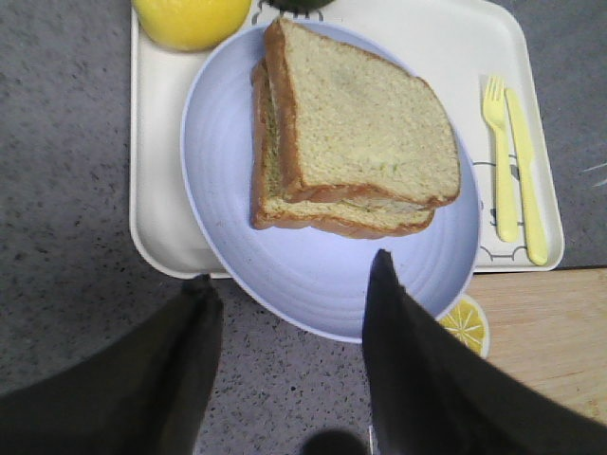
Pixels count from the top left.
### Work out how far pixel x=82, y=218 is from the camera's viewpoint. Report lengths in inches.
10.4 inches

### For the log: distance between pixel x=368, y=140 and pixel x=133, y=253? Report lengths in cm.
15.4 centimeters

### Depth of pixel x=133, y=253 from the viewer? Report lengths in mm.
273 millimeters

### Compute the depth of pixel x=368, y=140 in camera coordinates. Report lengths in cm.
28.0 centimeters

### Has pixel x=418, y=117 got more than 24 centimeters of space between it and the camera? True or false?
True

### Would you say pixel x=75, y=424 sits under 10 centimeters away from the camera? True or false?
True

